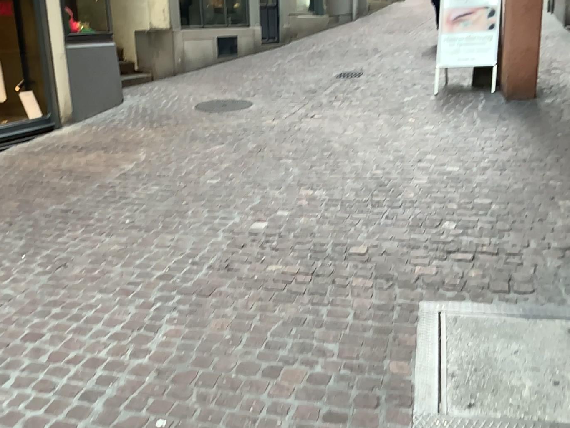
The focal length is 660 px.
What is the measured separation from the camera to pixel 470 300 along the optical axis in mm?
3142

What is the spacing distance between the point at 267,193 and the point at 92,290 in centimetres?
175

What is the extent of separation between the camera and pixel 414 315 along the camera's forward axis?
3023mm

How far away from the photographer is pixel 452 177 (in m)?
4.86

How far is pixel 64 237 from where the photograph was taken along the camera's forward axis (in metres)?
4.27

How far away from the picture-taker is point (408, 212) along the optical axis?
426 centimetres

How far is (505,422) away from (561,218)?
80.8 inches

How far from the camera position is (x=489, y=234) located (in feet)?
12.6

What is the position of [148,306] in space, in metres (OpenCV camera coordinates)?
(-0.67, 0.46, 3.24)

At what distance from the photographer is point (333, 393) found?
2.46m

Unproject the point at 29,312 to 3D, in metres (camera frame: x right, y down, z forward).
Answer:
(-1.28, 0.49, 3.23)

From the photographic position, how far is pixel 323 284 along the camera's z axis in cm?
337

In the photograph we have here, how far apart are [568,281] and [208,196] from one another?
2550 millimetres

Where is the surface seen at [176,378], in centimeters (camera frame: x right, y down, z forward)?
(-43, 65, 260)

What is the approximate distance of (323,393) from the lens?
96.9 inches
